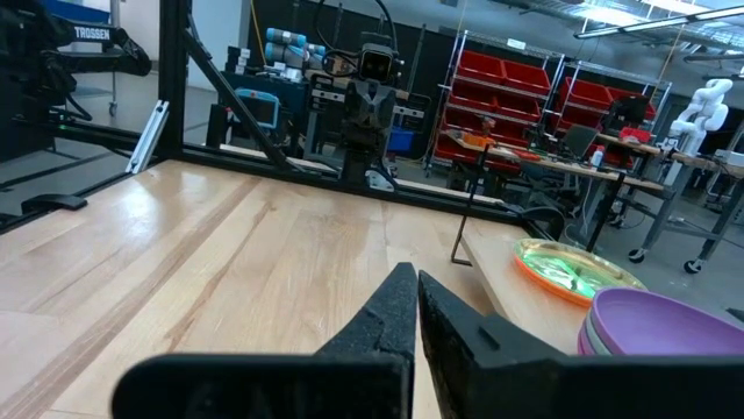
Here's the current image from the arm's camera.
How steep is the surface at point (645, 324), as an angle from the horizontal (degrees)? 39
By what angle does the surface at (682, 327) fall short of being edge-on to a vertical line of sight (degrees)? 43
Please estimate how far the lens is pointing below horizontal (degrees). 20
